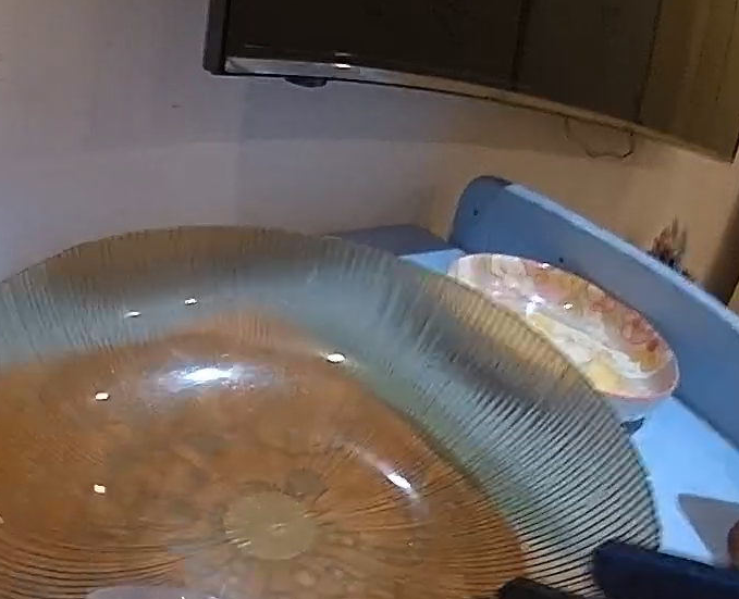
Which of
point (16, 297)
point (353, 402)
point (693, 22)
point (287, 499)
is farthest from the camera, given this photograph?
point (693, 22)

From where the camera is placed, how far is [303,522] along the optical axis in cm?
26.2

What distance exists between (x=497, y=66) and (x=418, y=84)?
0.084 metres

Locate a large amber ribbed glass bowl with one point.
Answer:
(275,449)

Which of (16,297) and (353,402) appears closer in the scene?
(16,297)

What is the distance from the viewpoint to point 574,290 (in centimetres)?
54.1

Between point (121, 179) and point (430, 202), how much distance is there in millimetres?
332

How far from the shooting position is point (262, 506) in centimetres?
26.5

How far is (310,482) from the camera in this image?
0.284 meters

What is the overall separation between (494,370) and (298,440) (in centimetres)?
10.1

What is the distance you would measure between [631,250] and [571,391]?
0.916 feet

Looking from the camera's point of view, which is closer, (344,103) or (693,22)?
(344,103)

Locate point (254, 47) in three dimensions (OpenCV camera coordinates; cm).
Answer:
(-5.0, -12.9, 31.9)

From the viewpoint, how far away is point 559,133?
0.770 m

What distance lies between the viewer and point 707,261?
5.374ft

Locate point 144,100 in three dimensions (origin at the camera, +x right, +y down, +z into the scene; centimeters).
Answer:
(-13.4, -13.3, 39.9)

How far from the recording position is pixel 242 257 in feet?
1.079

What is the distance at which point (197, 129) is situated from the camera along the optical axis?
0.439 meters
